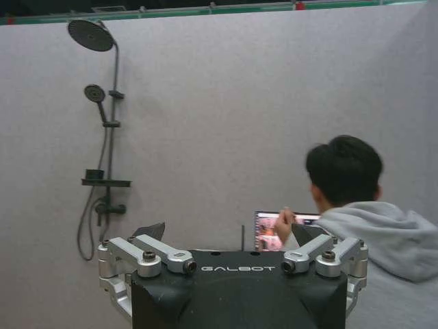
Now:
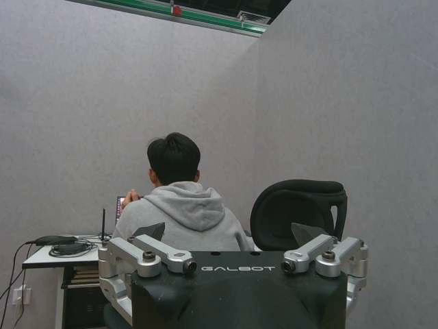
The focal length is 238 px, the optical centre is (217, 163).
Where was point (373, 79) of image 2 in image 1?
out of view
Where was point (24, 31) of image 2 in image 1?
[168, 53]
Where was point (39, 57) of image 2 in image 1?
[179, 74]
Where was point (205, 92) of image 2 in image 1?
[352, 85]
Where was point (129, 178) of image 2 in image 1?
[264, 191]
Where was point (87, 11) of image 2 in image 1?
[218, 21]
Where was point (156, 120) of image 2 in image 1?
[292, 125]
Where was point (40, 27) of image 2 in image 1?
[180, 46]
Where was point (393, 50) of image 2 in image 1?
out of view
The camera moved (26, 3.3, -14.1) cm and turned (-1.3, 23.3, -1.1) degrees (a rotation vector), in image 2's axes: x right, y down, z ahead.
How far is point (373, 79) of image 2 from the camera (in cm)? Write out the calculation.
Same point in image 1: out of view, so can't triangulate
Depth ≈ 82.3 cm
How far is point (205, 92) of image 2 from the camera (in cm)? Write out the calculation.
Same point in image 1: (352, 85)
Lens distortion: small
Without the rotation = (352, 85) rotated by (1.3, -23.3, 1.1) degrees = (245, 91)
Parallax in x = 245 - 205 = 40 px
Pixels from centre = 245 - 217 = 28 px
Depth = (focal length * move right - pixels from centre * move ahead) / parallax = (238 * 26 - 28 * (-14.1)) / 40 = (6188 - (-394.8)) / 40 = 6582.8 / 40 = 164.6 cm
